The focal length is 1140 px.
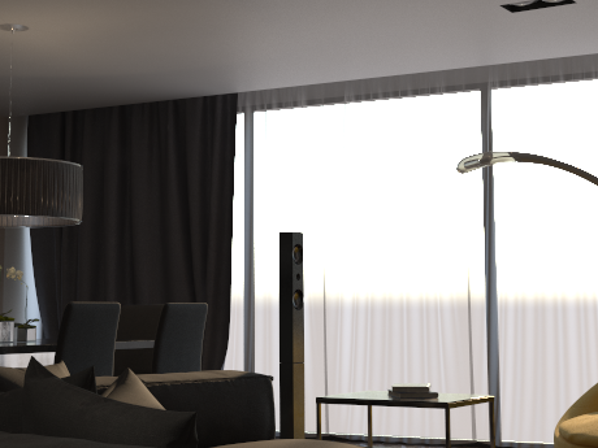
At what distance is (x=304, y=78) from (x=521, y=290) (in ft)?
6.70

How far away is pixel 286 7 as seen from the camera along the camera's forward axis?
5.94m

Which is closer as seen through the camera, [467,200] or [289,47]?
[289,47]

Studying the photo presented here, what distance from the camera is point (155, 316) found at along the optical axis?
7.08m

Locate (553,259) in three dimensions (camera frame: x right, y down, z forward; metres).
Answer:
(1.70, 0.23, 7.65)

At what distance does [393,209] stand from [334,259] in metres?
0.58

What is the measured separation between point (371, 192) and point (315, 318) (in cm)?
101

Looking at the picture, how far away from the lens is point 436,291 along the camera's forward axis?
7.99 m

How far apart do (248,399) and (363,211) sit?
3.81 meters

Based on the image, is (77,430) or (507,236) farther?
(507,236)

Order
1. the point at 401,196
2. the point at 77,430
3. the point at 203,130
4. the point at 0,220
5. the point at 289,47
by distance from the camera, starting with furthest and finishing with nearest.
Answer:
the point at 203,130, the point at 401,196, the point at 289,47, the point at 0,220, the point at 77,430

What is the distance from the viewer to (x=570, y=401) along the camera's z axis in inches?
294

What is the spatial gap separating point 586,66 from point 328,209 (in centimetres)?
211

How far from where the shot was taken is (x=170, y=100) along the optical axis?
8.79 m

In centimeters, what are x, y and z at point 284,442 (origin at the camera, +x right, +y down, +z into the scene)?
(-5, 79, 418)

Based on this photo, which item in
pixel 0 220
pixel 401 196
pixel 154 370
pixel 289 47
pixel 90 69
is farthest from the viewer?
pixel 401 196

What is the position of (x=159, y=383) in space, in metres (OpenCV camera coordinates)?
(-0.52, 0.60, 4.31)

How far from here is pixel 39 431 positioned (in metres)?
2.31

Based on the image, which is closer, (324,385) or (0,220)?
(0,220)

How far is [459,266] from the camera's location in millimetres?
7902

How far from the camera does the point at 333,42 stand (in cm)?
673

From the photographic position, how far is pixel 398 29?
6424 mm

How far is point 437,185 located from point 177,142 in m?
2.11
